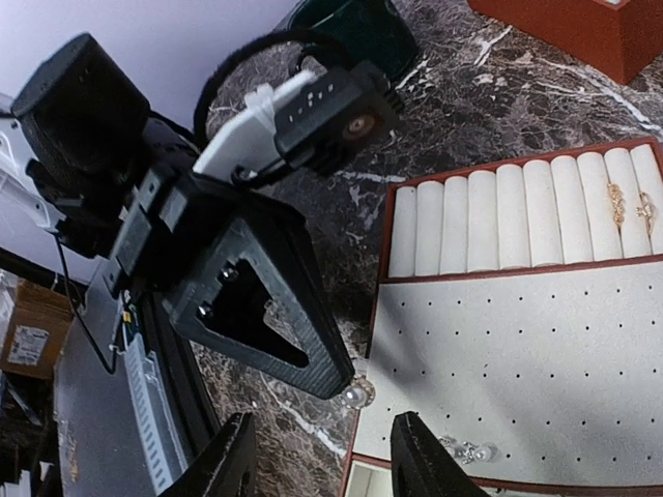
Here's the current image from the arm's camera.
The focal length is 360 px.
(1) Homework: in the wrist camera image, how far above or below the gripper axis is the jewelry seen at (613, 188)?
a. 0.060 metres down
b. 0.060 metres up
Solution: b
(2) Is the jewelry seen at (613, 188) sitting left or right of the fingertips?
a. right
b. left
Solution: a
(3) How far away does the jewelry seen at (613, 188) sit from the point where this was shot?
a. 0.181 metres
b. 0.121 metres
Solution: b
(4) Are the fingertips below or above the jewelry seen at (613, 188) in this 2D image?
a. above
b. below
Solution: b
